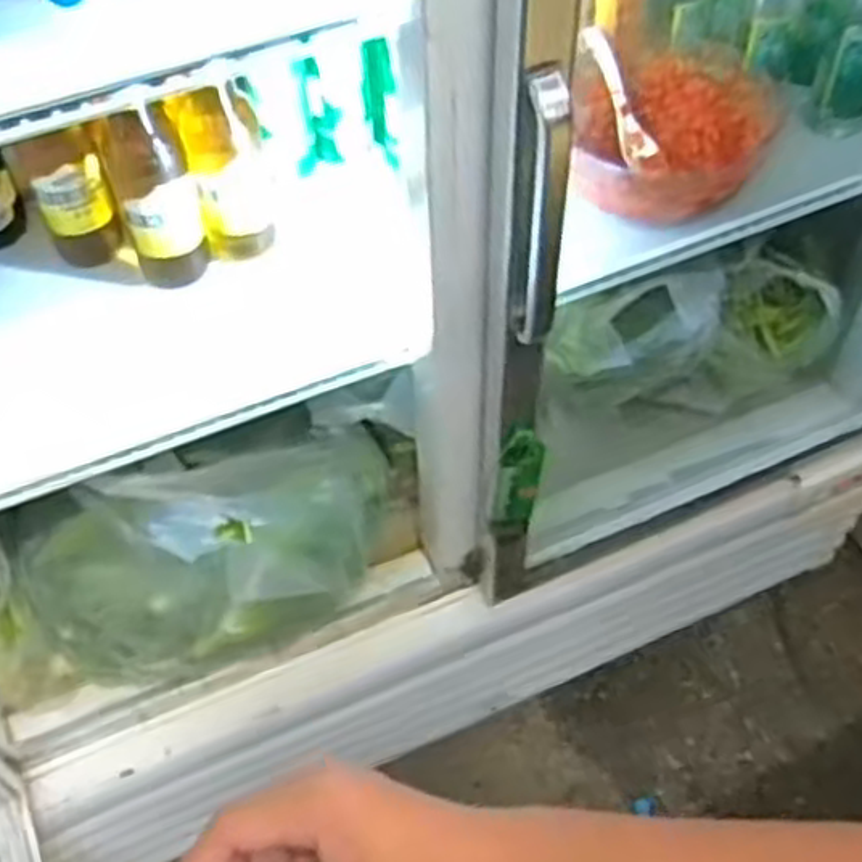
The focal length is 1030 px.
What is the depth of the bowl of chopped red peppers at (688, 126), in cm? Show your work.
Edges: (573, 123), (780, 123)
True size ≈ 20.5 cm
Apparent size = 780 - 573 = 207 px
Depth = focal length * true size / apparent size = 1030 * 20.5 / 207 = 102.0 cm
